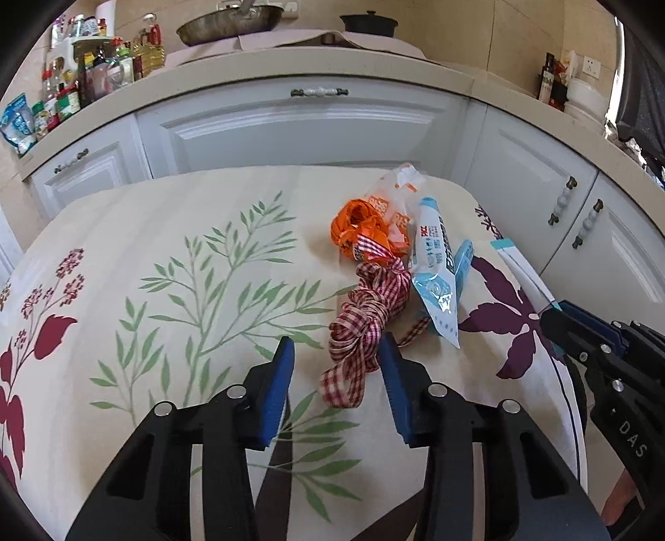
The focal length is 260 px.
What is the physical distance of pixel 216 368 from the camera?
129mm

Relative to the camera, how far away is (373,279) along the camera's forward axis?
14.5cm

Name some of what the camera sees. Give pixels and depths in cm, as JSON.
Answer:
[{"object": "red-and-white gingham ribbon", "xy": [366, 320], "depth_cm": 12.2}, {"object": "glossy white-and-blue pouch", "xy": [434, 266], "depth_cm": 15.0}, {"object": "small blue sachet", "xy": [464, 266], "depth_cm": 17.6}, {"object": "crumpled orange wrapper", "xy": [353, 224], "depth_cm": 18.0}, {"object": "leaf-printed tablecloth", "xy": [166, 271], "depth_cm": 17.7}]

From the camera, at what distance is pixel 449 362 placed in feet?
0.454

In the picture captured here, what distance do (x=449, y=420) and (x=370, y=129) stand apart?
598mm

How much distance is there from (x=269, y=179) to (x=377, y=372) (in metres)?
0.250

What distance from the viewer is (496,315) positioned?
162 millimetres

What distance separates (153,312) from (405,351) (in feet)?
0.572

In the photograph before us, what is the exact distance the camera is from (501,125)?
43.5 centimetres

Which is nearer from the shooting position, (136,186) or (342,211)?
(342,211)

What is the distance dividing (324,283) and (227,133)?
0.450 m

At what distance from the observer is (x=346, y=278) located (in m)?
0.180

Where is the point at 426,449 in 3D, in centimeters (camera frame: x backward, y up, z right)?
(-10.4, -8.7, 4.7)

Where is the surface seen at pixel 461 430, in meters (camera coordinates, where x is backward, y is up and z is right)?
(-0.056, -0.043, 0.035)

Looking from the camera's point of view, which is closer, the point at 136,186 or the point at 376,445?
the point at 376,445

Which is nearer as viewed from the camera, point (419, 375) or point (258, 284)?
point (419, 375)

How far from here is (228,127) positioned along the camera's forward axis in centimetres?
42.2

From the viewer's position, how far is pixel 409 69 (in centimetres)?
39.7
